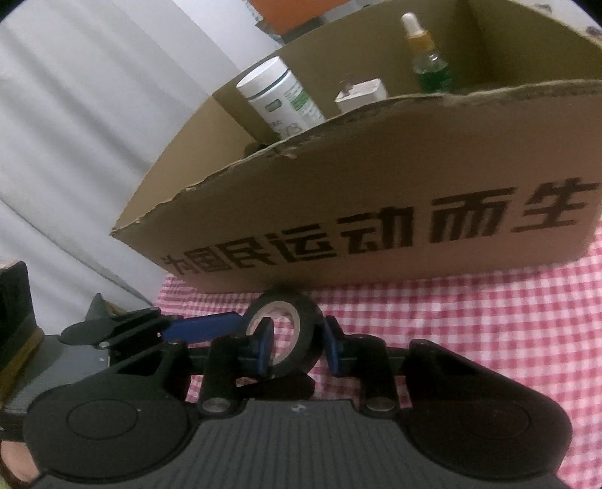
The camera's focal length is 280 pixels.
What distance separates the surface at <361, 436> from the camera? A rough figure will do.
5 cm
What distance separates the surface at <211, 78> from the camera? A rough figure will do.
114 cm
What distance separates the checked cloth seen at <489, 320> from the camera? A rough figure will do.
11 cm
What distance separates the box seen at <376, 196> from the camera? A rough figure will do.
9 cm
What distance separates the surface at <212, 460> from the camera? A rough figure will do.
4 cm
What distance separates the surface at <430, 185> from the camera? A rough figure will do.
8 cm
